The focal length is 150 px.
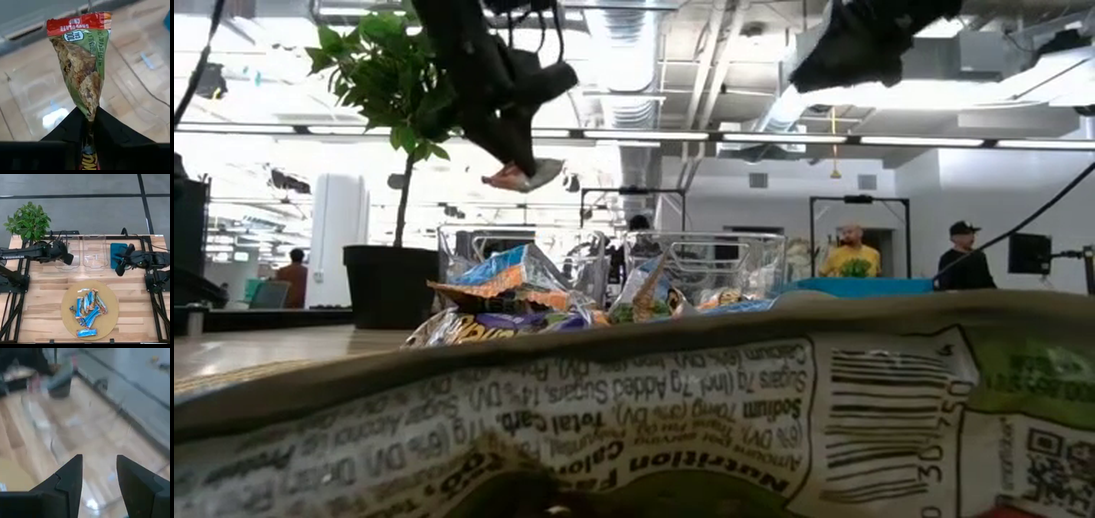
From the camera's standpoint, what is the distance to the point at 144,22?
38.9cm

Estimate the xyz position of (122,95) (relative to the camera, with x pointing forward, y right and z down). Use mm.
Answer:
(311, 74, 21)

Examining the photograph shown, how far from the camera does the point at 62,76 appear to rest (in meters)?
0.31

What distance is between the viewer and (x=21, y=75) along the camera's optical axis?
0.30 metres

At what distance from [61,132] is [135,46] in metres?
0.34

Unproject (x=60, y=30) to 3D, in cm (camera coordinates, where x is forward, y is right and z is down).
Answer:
(9.9, -1.6, -3.5)

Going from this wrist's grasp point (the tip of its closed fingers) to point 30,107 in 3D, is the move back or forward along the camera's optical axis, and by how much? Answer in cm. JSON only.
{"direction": "forward", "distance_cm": 17.0}

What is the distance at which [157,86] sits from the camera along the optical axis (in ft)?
1.08

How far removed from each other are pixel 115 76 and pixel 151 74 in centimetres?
8.0

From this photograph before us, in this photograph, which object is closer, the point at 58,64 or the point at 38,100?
the point at 38,100

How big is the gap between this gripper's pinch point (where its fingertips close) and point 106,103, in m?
0.20

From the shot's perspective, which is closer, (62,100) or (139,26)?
(62,100)

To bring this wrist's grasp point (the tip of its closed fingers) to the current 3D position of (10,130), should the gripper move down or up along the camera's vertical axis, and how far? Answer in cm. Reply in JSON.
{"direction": "down", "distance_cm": 6.1}

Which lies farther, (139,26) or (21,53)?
(139,26)

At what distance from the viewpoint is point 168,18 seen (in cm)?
37.2

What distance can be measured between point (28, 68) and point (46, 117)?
10.8cm

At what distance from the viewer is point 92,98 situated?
88 millimetres

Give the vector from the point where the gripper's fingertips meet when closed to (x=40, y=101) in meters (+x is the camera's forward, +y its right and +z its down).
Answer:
(0.177, -0.088, 0.011)

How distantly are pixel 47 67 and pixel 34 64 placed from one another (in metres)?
0.03

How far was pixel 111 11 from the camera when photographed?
0.39 meters

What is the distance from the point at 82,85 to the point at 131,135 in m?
0.04

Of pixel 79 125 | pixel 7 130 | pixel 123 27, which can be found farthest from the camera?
pixel 123 27

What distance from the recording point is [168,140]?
0.29m

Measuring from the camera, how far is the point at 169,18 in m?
0.37

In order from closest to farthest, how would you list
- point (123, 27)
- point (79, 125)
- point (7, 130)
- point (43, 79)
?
1. point (79, 125)
2. point (7, 130)
3. point (43, 79)
4. point (123, 27)

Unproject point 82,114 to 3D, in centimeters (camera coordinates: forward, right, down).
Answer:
(8.8, -0.2, 1.7)
